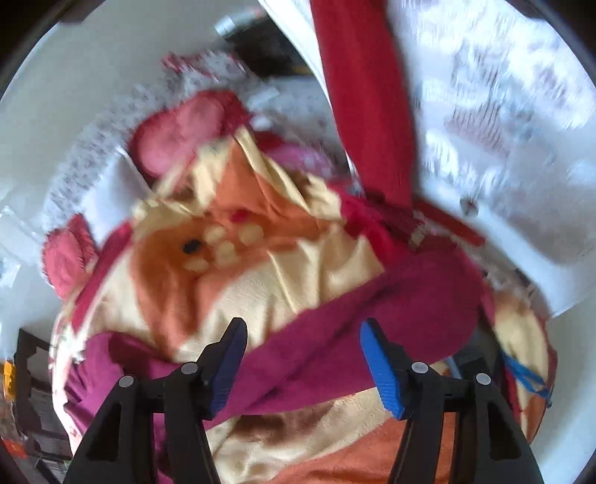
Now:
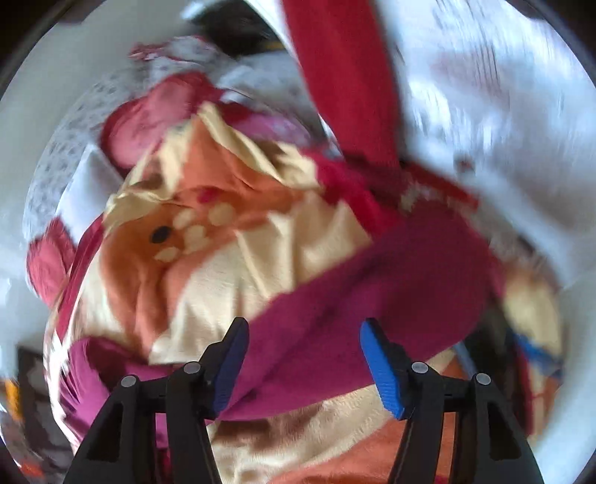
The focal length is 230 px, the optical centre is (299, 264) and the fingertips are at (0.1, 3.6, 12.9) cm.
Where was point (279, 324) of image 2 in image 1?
[304, 334]
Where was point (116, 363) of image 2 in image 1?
[139, 359]
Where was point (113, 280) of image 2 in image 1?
[142, 282]
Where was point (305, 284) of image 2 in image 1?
[328, 302]
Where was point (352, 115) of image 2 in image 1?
[374, 154]
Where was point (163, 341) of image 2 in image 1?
[192, 343]
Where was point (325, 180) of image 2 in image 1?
[348, 214]
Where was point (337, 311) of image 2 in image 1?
[353, 326]
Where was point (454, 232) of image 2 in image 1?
[455, 264]
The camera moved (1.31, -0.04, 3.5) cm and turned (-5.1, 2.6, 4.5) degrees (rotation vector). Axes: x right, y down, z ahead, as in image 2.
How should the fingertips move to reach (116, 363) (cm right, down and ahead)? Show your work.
Same point in image 1: (139, 359)
Lens distortion: too large to triangulate
Depth by eye ≈ 19.5 cm
Right of the camera ≈ -22.6 cm
Down from the camera ≈ 12.2 cm
From the fingertips = (right, down, depth) - fingertips = (-22.6, 12.2, 19.5) - (0.1, 3.6, 12.9) = (-22.7, 8.6, 6.6) cm
Between the fingers? no
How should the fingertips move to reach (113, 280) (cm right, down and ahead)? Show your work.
Same point in image 1: (142, 282)
Lens distortion: too large to triangulate
Depth by eye ≈ 22.8 cm
Right of the camera ≈ -24.5 cm
Down from the camera ≈ 2.1 cm
From the fingertips = (right, down, depth) - fingertips = (-24.5, 2.1, 22.8) - (0.1, 3.6, 12.9) = (-24.6, -1.5, 9.9) cm
Between the fingers? no
